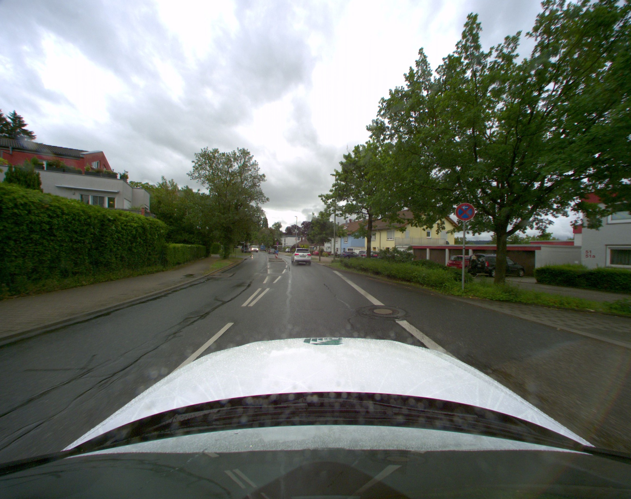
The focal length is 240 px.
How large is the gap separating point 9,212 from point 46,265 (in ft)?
6.97

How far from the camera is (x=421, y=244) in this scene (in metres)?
29.2

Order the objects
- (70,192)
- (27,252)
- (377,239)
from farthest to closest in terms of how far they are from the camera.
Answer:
(377,239), (70,192), (27,252)

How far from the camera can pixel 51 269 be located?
8.05 meters

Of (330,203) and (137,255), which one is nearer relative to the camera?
(137,255)

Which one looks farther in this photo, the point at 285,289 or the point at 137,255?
the point at 137,255

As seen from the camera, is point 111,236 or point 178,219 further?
point 178,219

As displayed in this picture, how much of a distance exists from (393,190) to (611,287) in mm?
11532

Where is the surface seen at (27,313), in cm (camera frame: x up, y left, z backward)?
(-148, 673, -544)

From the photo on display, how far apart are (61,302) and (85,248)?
3.68m

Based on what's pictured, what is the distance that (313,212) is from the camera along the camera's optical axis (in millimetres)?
30845

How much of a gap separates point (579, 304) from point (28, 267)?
1681cm

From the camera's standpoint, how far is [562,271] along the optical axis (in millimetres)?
13076

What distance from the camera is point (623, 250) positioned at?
14.6 meters

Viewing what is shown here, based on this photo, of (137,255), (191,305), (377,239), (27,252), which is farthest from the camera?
(377,239)

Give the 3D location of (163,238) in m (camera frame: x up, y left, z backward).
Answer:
(0.58, 9.76, -14.78)

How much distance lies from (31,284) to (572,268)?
75.7 ft

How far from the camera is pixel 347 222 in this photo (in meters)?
58.7

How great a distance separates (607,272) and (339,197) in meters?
15.2

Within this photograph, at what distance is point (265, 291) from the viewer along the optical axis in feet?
28.2

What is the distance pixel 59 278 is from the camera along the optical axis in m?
8.25

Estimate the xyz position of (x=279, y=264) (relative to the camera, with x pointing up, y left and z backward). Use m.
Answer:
(-1.61, 4.10, -24.07)

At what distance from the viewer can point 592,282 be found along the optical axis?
12.2 m
